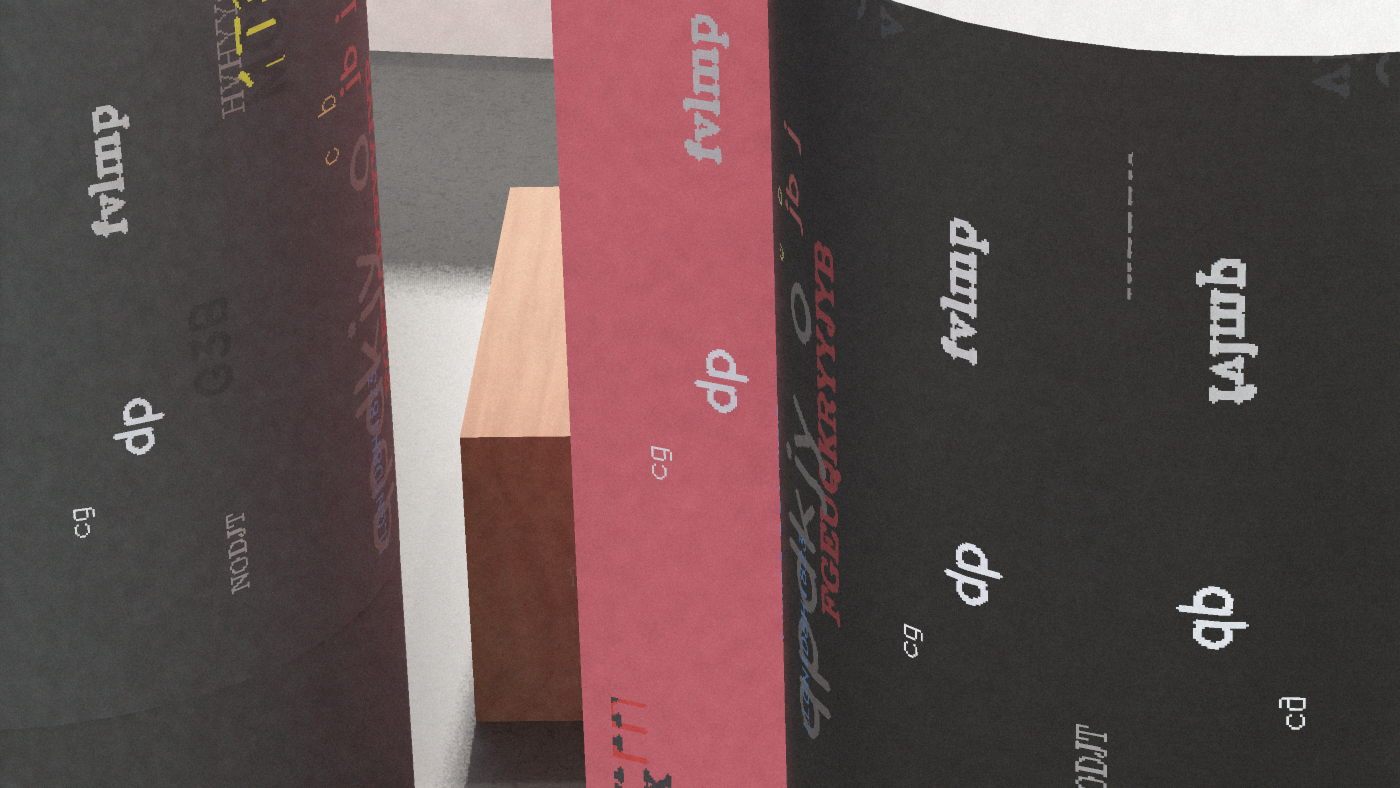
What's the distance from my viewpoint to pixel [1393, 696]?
about 0.38 m
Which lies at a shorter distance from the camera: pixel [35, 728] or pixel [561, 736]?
pixel [35, 728]
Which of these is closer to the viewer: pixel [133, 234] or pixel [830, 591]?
pixel [830, 591]
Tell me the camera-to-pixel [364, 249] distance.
about 0.52 m
